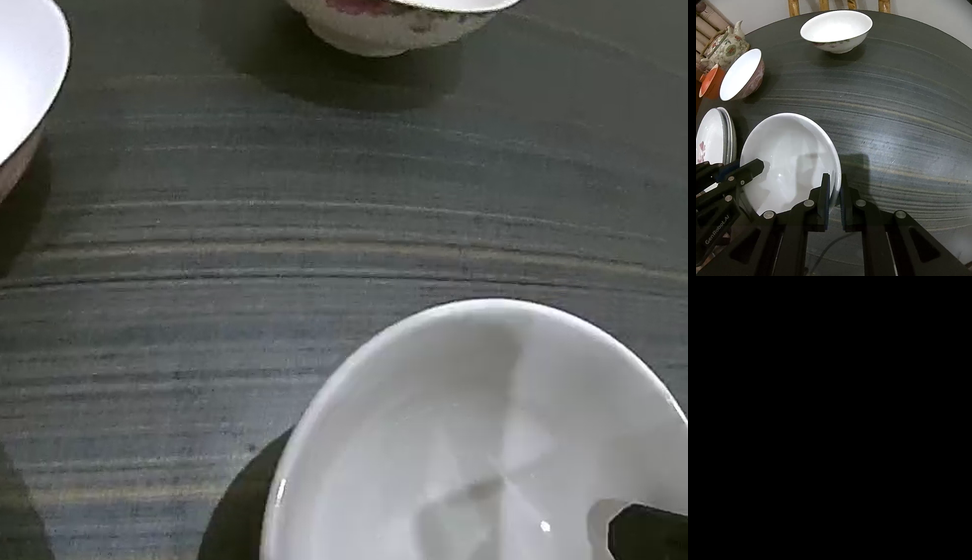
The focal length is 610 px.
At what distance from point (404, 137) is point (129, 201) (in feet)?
0.337

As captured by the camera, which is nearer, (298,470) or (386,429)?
(298,470)

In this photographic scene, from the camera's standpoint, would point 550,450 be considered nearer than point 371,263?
Yes

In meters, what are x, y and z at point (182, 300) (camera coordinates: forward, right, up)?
(0.172, -0.047, -0.005)

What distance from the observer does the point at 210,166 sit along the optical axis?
198 millimetres

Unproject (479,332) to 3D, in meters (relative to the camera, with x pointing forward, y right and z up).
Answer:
(0.132, 0.030, -0.011)

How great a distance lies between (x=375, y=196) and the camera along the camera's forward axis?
0.207 m

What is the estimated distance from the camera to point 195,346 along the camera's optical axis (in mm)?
167

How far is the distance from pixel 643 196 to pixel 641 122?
55 mm

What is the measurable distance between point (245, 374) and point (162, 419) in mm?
26

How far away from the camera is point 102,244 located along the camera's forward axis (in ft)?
0.576

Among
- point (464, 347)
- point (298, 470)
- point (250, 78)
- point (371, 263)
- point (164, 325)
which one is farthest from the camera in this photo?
point (250, 78)

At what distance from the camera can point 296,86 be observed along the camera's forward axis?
0.225 metres

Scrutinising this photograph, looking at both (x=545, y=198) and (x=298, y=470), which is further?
(x=545, y=198)

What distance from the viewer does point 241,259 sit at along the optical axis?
183 millimetres

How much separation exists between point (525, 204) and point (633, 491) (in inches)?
4.77

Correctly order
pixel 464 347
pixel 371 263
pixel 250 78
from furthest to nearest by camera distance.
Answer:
pixel 250 78
pixel 371 263
pixel 464 347

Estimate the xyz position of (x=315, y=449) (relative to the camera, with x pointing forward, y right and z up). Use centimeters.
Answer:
(11.4, -0.6, -3.2)

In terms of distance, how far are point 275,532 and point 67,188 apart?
136mm

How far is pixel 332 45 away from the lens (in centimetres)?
23.9

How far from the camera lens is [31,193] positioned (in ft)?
0.586

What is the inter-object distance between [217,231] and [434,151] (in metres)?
0.089

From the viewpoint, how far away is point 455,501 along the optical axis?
0.143 meters
